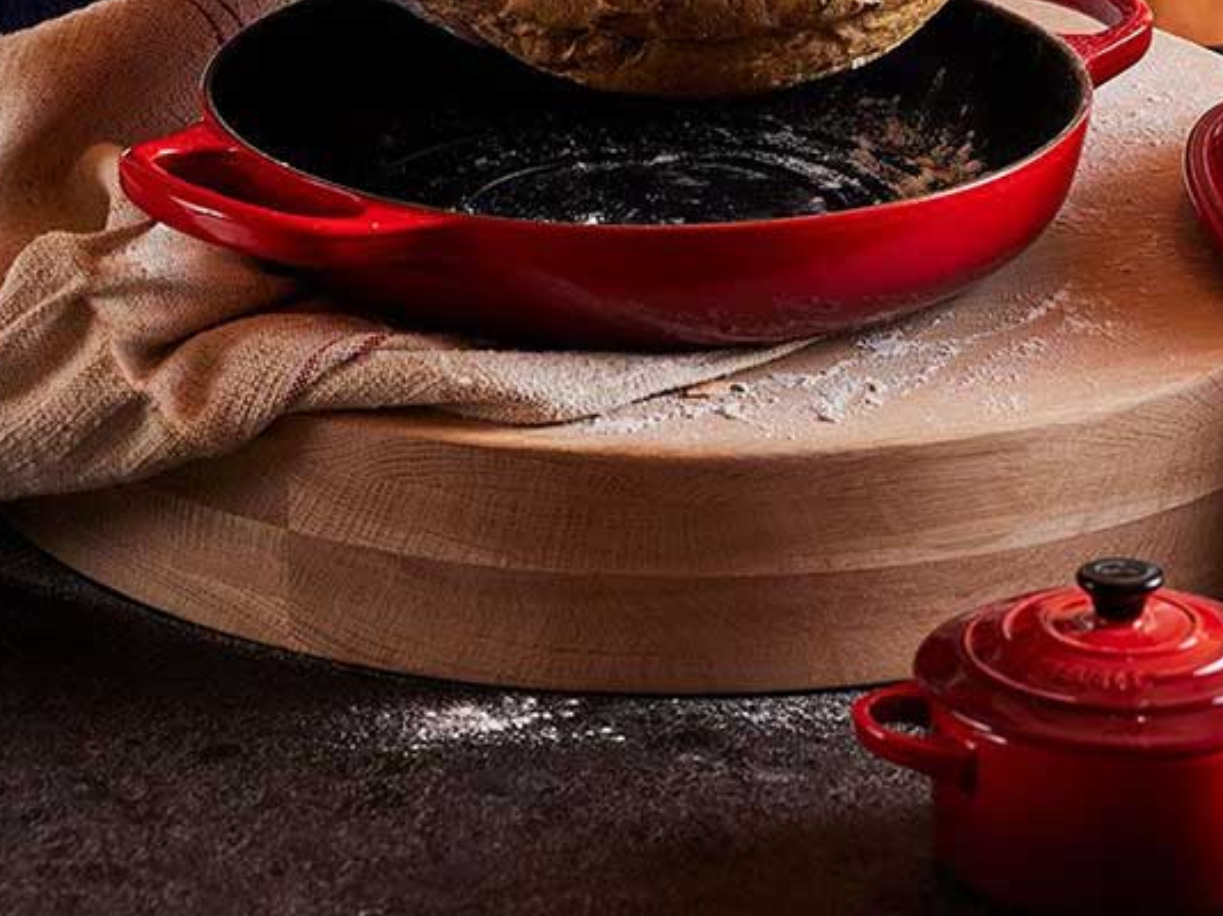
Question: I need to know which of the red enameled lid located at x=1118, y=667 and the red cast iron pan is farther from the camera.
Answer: The red cast iron pan

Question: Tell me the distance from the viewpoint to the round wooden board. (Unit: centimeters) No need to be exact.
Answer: Approx. 129 centimeters

